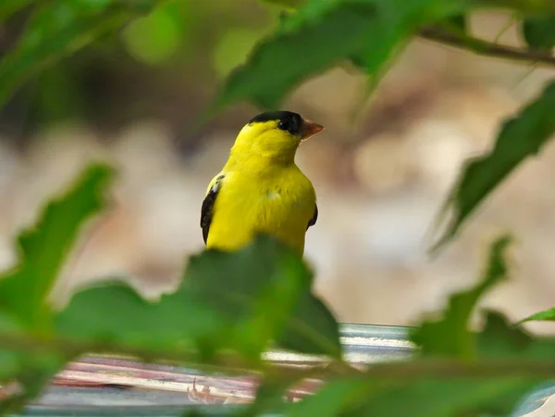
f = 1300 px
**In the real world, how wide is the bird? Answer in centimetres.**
about 4.3 centimetres

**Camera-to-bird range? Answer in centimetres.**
about 53.0 centimetres

